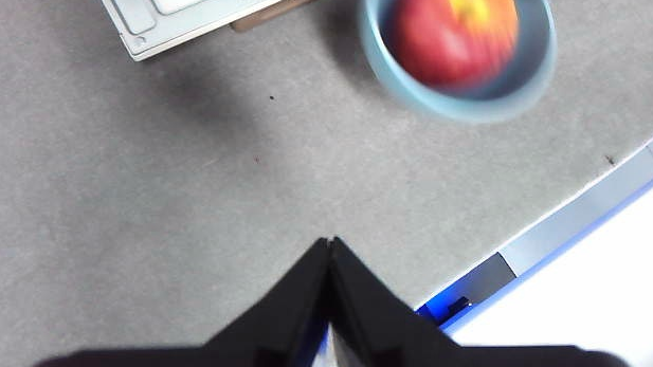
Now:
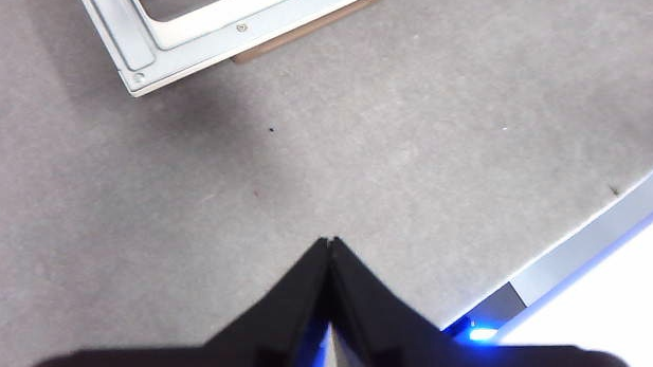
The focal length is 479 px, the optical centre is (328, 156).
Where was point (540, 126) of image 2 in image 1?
[538, 96]
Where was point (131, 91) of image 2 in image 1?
[133, 54]
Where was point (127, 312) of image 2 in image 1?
[130, 273]
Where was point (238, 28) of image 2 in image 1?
out of view
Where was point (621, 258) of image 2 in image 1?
[616, 226]
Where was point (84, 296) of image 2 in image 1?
[87, 257]
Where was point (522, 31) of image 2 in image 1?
hidden
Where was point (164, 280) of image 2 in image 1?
[166, 243]
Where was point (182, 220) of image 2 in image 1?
[184, 185]
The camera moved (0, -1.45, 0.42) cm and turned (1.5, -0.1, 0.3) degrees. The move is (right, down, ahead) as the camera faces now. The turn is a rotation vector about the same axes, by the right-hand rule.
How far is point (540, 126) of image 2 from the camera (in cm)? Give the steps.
Same point in image 1: (538, 96)
Lens distortion: small
With the camera's turn undone = (538, 96) rotated by (-1.5, 0.1, -0.3) degrees = (538, 108)
Shift in y = 108 - 126 = -18 px
Pixels from centre = 108 - 156 = -48 px
Depth = (focal length · move down - pixels from centre · move ahead) / shift = (479 · (-1.45) - (-48) · 0.42) / (-18) = (-694.55 - (-20.16)) / (-18) = -674.39 / (-18) = 37.5 cm
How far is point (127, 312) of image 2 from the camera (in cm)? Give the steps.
Same point in image 1: (130, 273)
Lens distortion: small
With the camera's turn undone = (130, 273) rotated by (-1.5, 0.1, -0.3) degrees = (130, 287)
Shift in y = 287 - 312 = -25 px
Pixels from centre = 287 - 156 = 131 px
Depth = (focal length · move down - pixels from centre · move ahead) / shift = (479 · (-1.45) - 131 · 0.42) / (-25) = (-694.55 - 55.02) / (-25) = -749.57 / (-25) = 30.0 cm
